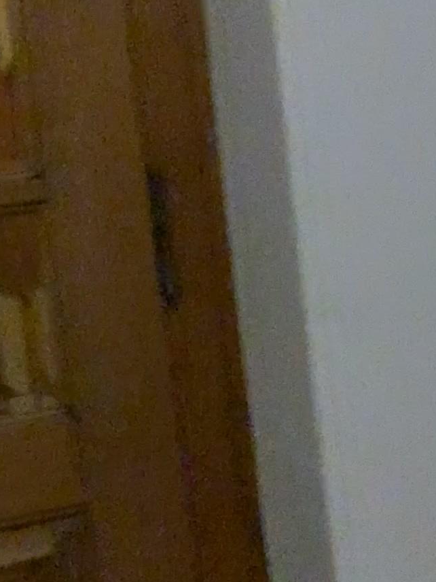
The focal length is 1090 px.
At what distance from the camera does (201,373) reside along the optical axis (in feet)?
5.87

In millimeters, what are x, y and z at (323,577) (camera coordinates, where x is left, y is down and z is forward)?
(-154, 420, 1625)

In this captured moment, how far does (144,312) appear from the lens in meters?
1.75

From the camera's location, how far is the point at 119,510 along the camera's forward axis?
1.75 metres

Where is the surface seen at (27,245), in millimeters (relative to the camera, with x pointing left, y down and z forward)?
(292, -69, 1661)

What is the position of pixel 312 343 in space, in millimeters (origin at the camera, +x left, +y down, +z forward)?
(-135, 74, 1577)

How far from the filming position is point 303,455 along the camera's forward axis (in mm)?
1620

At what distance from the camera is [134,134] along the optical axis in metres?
1.73

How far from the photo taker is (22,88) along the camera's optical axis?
1644 millimetres

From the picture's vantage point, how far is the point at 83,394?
1.71 m

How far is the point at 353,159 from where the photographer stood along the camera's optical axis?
1.59 metres

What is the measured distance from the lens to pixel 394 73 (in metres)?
1.61
